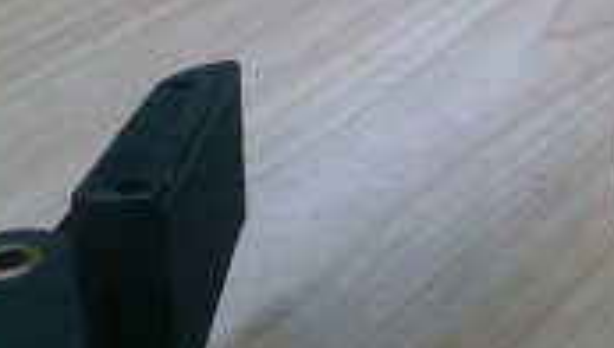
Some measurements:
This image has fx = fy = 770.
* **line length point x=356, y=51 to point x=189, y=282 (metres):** 0.08
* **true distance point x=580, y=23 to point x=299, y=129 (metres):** 0.06
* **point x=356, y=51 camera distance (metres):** 0.15
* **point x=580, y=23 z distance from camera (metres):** 0.15
